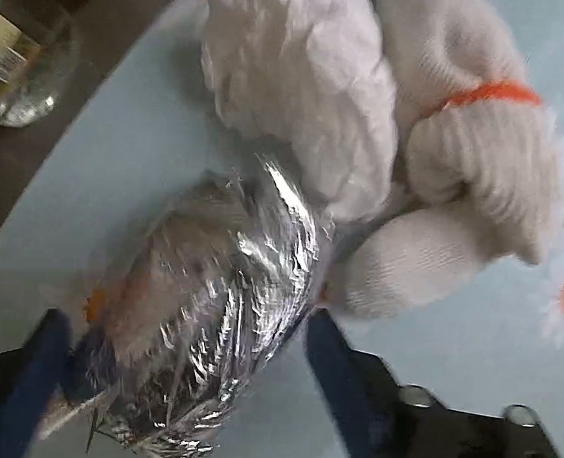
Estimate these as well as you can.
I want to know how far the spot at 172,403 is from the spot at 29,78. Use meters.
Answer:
0.131 m
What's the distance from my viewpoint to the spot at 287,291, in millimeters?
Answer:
105 mm
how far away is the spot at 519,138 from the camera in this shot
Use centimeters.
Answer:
10.0 cm
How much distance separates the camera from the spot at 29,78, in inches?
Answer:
5.0 in
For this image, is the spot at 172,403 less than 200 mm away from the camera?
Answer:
Yes
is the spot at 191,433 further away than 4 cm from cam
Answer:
Yes
